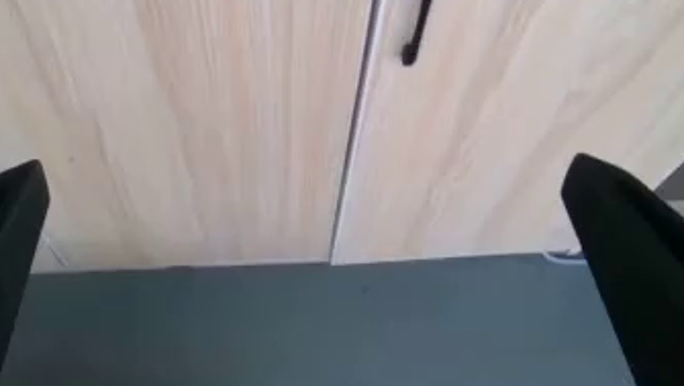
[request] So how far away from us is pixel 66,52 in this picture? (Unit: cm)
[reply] Roughly 62.1 centimeters.
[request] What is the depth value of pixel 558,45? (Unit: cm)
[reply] 72.1 centimeters, roughly.
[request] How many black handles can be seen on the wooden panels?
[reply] Just one.
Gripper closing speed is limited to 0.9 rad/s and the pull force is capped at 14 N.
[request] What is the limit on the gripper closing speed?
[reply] 0.9 rad/s
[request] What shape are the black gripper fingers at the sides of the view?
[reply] They are long and taper towards rounded tips.
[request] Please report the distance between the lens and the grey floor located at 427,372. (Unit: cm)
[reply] The grey floor located at 427,372 sits about 111.1 centimeters away.
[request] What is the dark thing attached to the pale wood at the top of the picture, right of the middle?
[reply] It is a black cabinet door handle.
